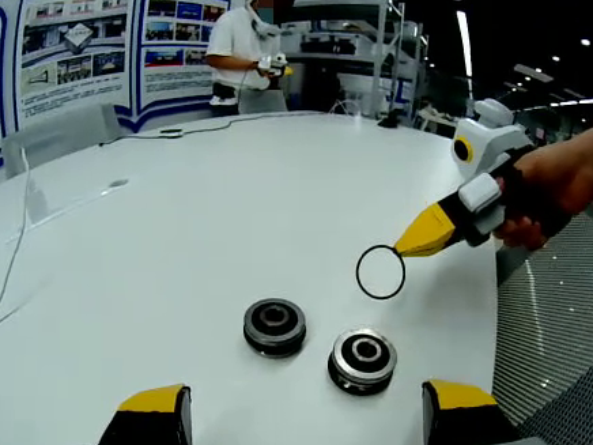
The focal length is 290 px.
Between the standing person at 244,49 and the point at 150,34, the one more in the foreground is the standing person at 244,49.
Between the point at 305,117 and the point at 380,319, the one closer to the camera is the point at 380,319.
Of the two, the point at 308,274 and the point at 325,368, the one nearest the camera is the point at 325,368.
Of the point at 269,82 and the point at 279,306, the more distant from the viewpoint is the point at 269,82.
